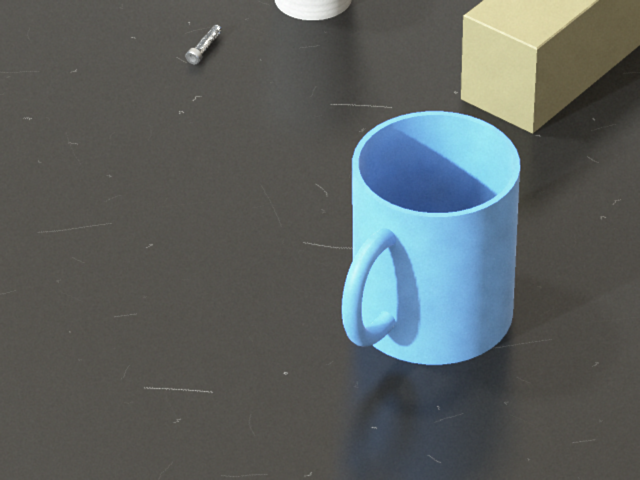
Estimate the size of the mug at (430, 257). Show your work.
True size ≈ 13.2 cm
Edge pixels: (423, 363), (442, 112)
Size in the image = √((442 − 423)² + (363 − 112)²) = 252 px
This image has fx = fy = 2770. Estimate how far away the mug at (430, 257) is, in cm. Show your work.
Distance = focal length × true size / size in the image = 2770 × 13.2 / 252 = 145.1 cm
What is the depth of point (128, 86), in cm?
163.8
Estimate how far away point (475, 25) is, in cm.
158.3
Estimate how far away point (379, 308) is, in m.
1.44
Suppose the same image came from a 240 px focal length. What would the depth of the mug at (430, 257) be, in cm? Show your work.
Distance = focal length × true size / size in the image = 240 × 13.2 / 252 = 12.6 cm
